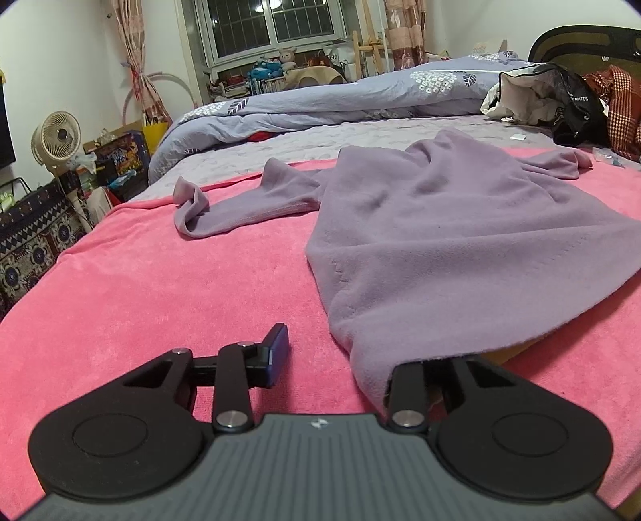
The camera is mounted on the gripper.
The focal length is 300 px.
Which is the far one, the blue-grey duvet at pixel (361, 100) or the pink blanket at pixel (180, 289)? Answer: The blue-grey duvet, by depth.
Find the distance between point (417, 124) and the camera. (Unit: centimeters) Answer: It's roughly 85.7 cm from the lens.
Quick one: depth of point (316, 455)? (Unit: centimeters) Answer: That's 5.0 cm.
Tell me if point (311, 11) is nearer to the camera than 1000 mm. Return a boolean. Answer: false
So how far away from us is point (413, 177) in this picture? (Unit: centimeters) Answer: 34.1 cm or so.
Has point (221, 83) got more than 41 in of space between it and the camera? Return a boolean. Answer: true
